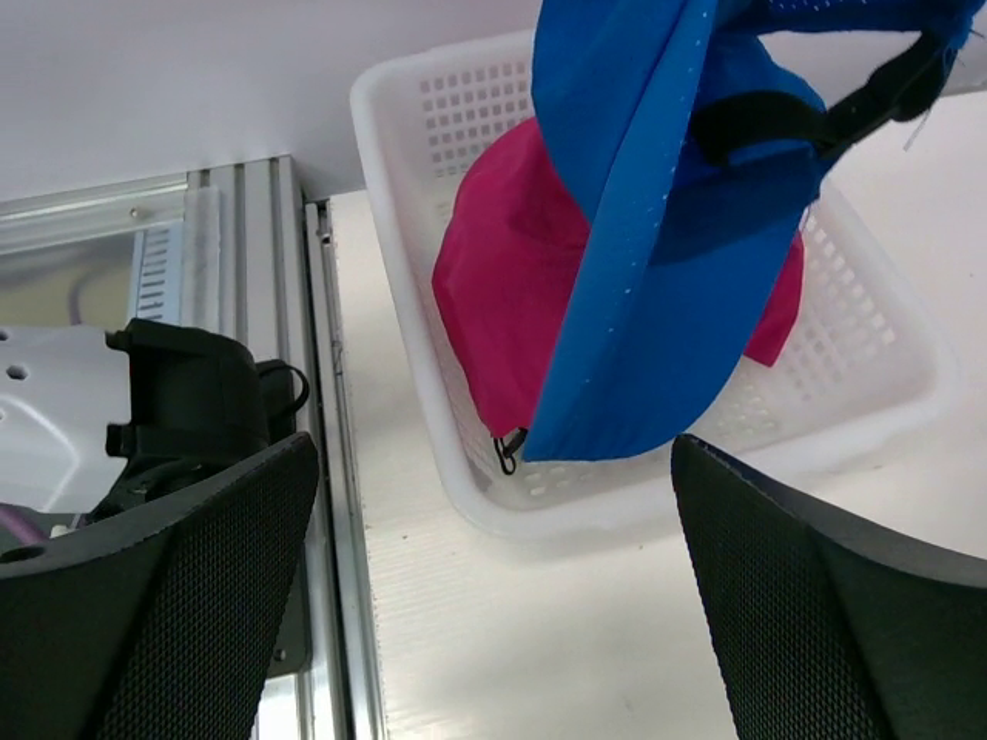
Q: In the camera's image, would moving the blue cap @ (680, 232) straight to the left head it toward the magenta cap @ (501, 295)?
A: yes
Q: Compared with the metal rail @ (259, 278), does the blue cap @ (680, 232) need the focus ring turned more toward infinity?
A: no
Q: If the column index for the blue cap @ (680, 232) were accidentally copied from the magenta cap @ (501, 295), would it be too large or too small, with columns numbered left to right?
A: too small
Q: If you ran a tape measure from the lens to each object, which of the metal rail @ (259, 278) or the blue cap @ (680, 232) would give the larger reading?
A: the metal rail
